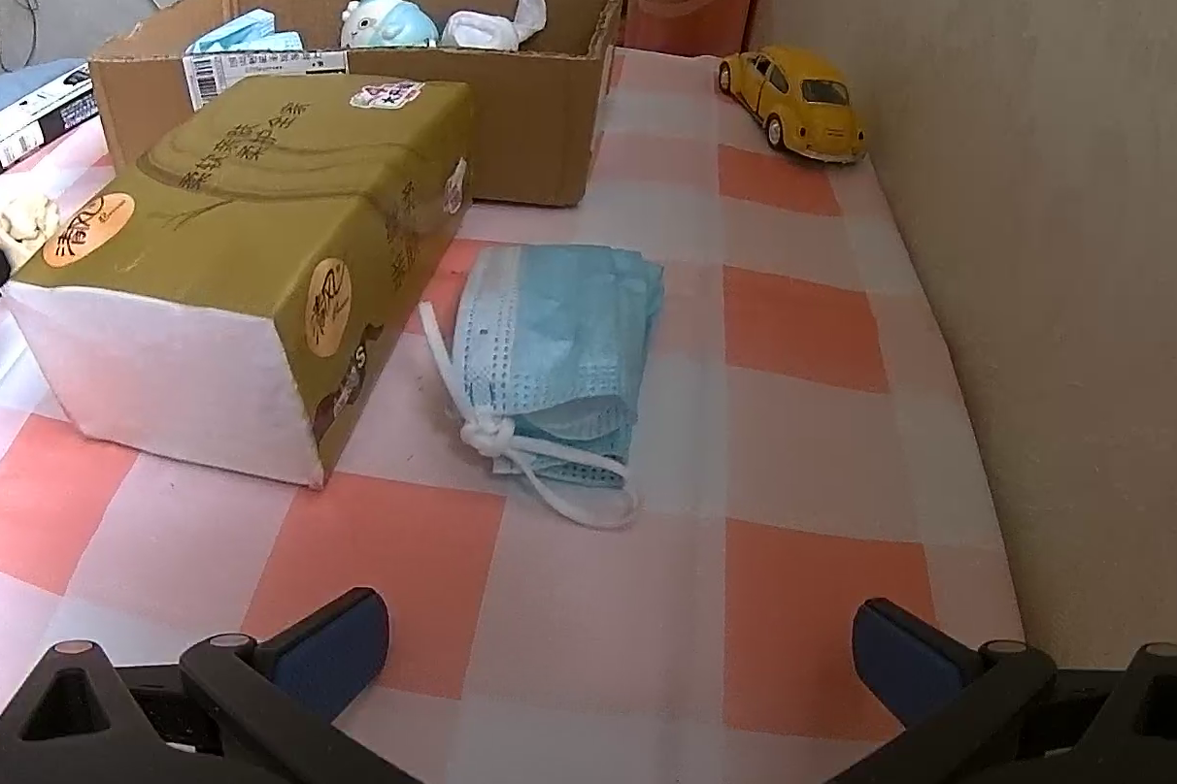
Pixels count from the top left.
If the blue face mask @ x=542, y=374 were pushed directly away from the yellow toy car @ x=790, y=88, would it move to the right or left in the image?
left
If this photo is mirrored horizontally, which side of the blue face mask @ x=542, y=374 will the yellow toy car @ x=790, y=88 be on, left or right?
left
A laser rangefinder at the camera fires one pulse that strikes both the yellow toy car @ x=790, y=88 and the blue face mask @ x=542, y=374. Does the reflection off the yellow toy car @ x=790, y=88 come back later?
yes
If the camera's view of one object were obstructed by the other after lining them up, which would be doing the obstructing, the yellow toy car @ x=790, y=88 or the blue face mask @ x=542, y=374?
the blue face mask
